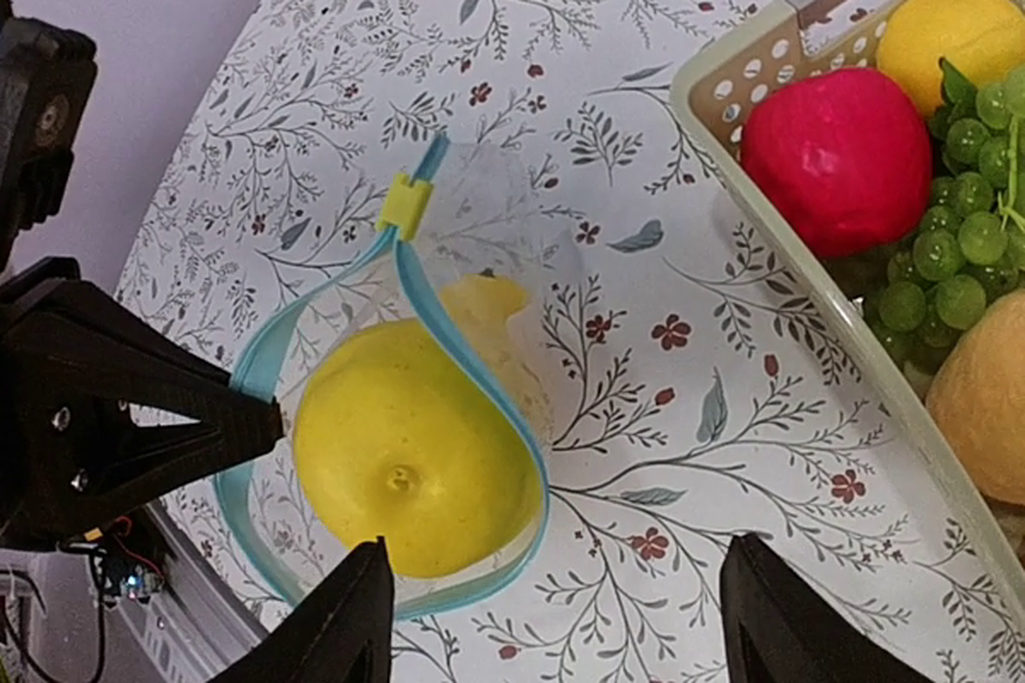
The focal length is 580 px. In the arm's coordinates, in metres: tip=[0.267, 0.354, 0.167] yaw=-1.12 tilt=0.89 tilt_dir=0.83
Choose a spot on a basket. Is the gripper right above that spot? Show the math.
Basket: pixel (769, 52)
Spot straight below the gripper: (711, 511)
Gap right in the picture: about 0.056 m
Gap up in the picture: about 0.164 m
Picture right, in the arm's axes = (cos(yaw), sin(yaw)) = (cos(-1.12), sin(-1.12)) = (0.436, -0.900)
Picture up, in the arm's axes = (-sin(yaw), cos(yaw)) = (0.900, 0.436)
Move = gap right * picture right + gap up * picture up = 0.056 * (0.436, -0.900) + 0.164 * (0.900, 0.436) = (0.172, 0.021) m
Goal = tip + move = (0.267, 0.354) + (0.172, 0.021) = (0.439, 0.375) m
Distance to move = sqrt(0.172^2 + 0.021^2) = 0.173 m
Lined up (within 0.02 m)? 0.173 >= 0.02, so no
